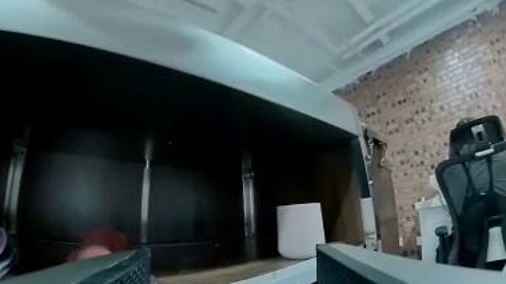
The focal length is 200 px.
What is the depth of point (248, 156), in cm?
53.8
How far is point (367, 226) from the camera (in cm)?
36.8
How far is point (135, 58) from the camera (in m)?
0.177
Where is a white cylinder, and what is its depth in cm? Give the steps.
Pixel: (302, 232)
Opposite edges: (278, 232), (324, 230)
Size in pixels = √((324 − 278)² + (232 − 230)²) = 46 px
True size ≈ 7.9 cm
Distance = focal length × true size / size in pixels = 200 × 7.9 / 46 = 34.3 cm
